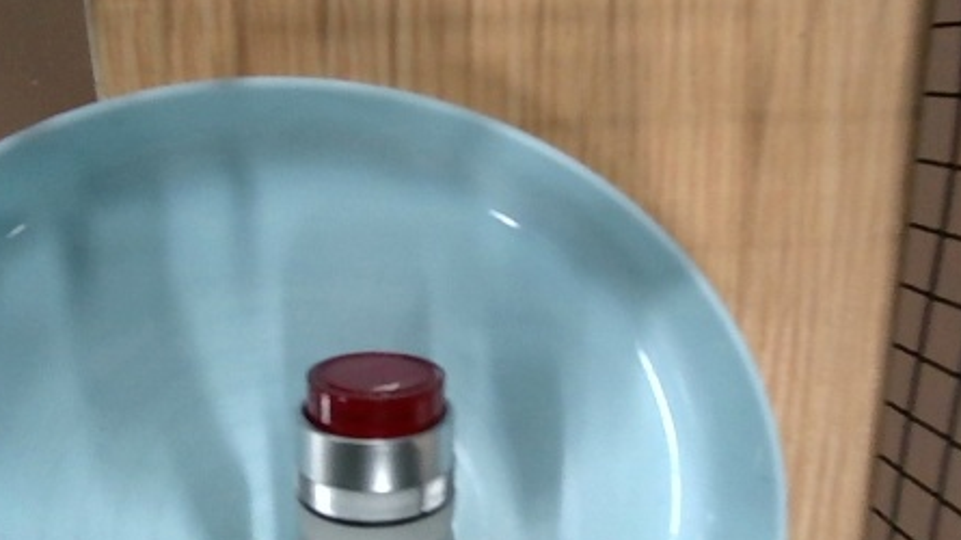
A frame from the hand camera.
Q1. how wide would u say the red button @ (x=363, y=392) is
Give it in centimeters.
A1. In reality, the red button @ (x=363, y=392) is 2.2 centimeters wide.

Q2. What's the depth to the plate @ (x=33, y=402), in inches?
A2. The estimated depth of the plate @ (x=33, y=402) from the camera is 6.3 inches.

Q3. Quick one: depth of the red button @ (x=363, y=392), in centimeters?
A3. The red button @ (x=363, y=392) is at a depth of 13.7 centimeters.

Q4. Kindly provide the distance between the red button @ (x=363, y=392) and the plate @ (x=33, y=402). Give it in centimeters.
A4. Measured in 3D, the distance from the red button @ (x=363, y=392) to the plate @ (x=33, y=402) is 6.9 centimeters.

